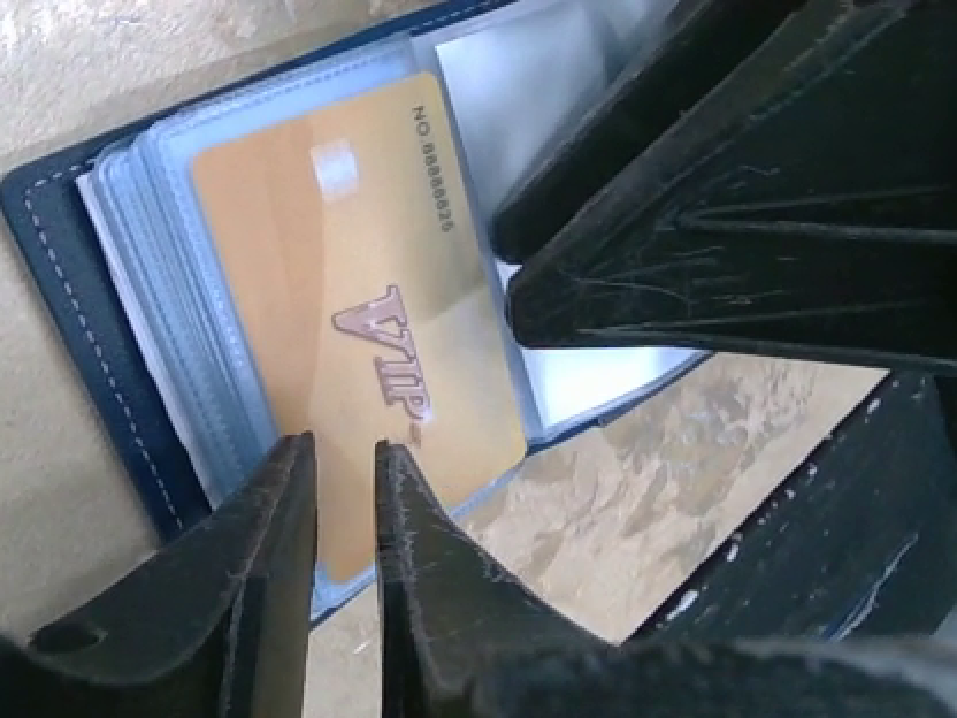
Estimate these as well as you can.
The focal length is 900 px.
tool tip to the blue cover at x=47, y=222	0.06 metres
the gold credit card at x=334, y=210 depth (from camera)	0.16 metres
